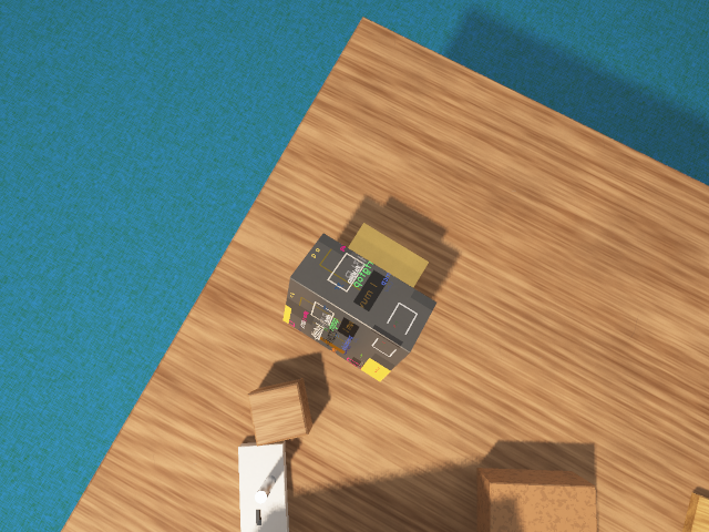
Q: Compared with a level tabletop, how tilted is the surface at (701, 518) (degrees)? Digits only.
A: 1
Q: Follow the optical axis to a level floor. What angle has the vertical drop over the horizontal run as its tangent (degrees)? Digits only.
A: 82
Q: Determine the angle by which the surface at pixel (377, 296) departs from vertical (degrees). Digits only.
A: 68
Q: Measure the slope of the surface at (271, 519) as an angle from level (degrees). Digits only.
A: 0
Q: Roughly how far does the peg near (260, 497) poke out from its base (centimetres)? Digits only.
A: 3.9
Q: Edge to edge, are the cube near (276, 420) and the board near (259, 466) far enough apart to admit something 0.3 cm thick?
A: Yes.
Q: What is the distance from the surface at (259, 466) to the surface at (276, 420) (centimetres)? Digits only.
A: 5.1
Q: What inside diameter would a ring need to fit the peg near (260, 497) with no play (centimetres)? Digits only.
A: 0.9
